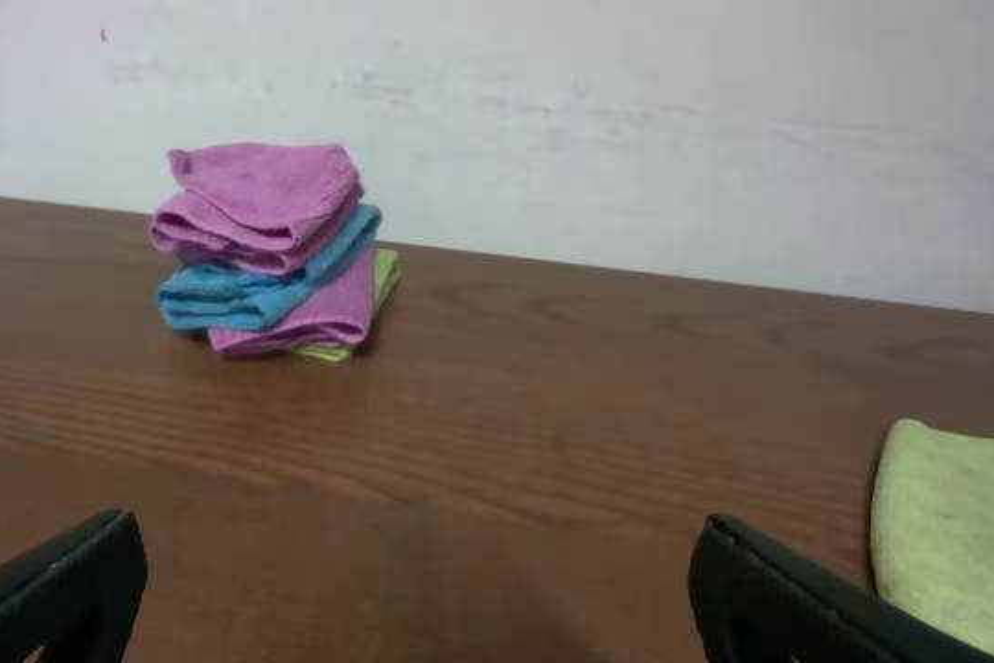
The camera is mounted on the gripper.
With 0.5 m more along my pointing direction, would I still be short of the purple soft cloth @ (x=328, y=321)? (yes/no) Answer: no
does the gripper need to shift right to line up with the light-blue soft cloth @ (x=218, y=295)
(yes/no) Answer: no
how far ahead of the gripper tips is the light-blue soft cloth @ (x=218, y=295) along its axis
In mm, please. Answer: That'd be 304 mm.
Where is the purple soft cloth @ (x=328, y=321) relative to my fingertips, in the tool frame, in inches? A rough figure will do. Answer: Measured from the fingertips in the tool frame, the purple soft cloth @ (x=328, y=321) lies 2 in to the left, 4 in down and 12 in forward.
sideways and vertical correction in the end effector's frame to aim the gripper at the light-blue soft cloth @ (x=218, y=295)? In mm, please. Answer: The in-plane displacement from the gripper axis to the light-blue soft cloth @ (x=218, y=295) amounts to 132 mm to the left and 84 mm down.
